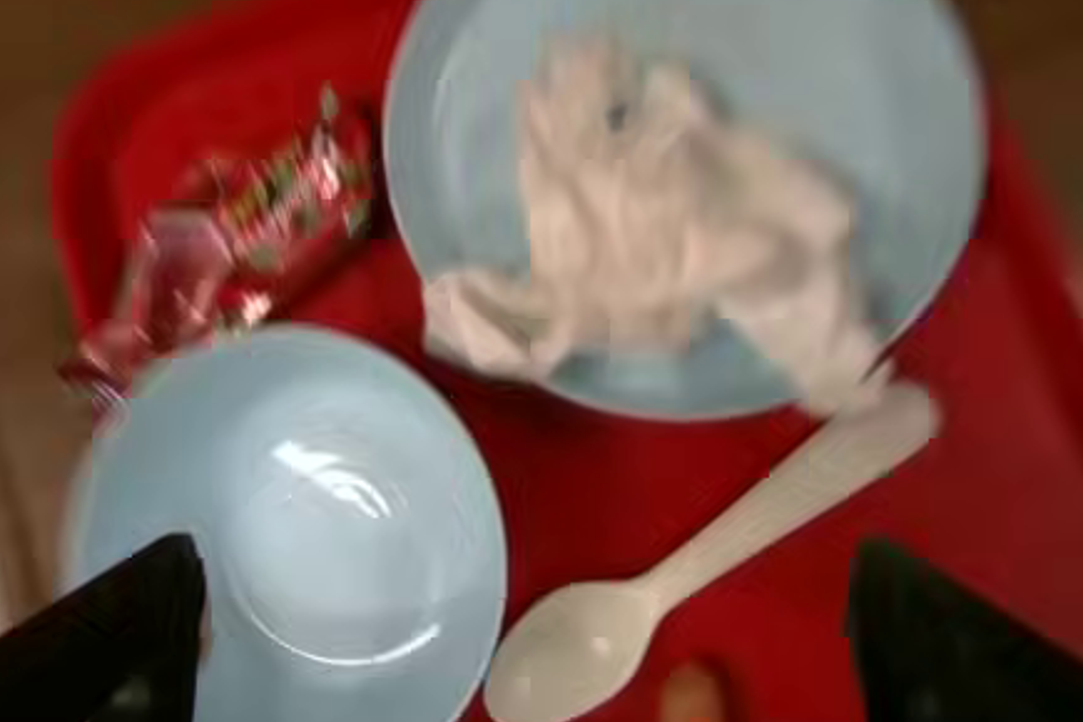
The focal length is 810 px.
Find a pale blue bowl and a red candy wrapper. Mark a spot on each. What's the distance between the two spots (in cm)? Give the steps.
Pale blue bowl: pixel (285, 526), depth ≈ 24.8 cm
Red candy wrapper: pixel (232, 237), depth ≈ 26.3 cm
Gap in the image plane ≈ 9.2 cm
Depth gap = 26.3 − 24.8 = 1.5 cm
Straight-line distance = √(gap in the image plane² + depth gap²) = √(9.2² + 1.5²) = 9.3 cm
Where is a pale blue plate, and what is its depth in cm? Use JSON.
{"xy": [780, 13], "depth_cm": 27.2}
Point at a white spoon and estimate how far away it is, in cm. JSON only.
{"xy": [703, 563], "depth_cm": 23.5}
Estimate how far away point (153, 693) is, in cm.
8.3
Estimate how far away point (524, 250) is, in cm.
26.5
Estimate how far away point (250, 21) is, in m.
0.28
